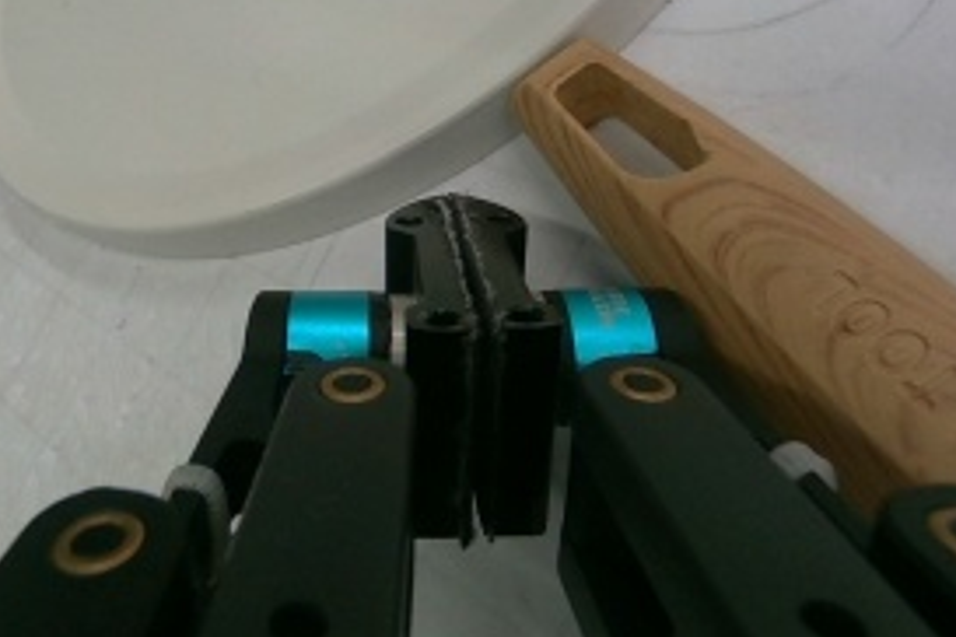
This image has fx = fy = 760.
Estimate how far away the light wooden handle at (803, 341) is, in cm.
7.0
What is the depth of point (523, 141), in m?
0.116
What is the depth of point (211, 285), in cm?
13.7
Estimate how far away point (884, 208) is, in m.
0.088
